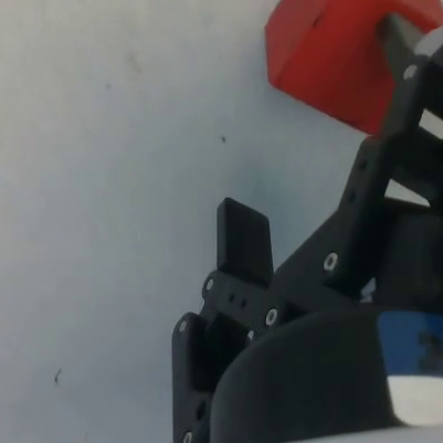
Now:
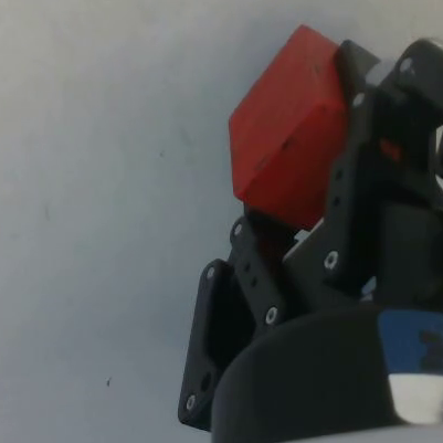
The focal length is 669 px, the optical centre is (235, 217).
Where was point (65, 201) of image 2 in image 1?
out of view
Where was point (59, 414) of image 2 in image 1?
[2, 415]
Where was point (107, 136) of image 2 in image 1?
[41, 63]
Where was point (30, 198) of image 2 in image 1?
out of view
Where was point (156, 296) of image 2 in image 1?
[107, 270]
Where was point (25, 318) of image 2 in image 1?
out of view
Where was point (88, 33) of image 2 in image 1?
out of view
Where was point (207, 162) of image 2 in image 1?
[161, 100]
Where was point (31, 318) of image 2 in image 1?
out of view
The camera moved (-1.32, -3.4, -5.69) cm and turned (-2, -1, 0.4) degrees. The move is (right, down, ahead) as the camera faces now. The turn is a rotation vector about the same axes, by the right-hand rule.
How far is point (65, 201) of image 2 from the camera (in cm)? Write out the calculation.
In image 1: out of view, so can't triangulate
Depth: about 38.0 cm
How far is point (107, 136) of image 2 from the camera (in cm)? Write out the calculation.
In image 1: (41, 63)
Lens distortion: small
With the camera's turn undone = (41, 63) rotated by (2, 1, -0.4) degrees = (51, 40)
Shift in y = 40 - 136 = -96 px
Pixels from centre = 40 - 217 = -177 px
Depth = (focal length * move down - pixels from centre * move ahead) / shift = (669 * (-3.4) - (-177) * (-5.69)) / (-96) = (-2274.6 - 1007.13) / (-96) = -3281.73 / (-96) = 34.2 cm
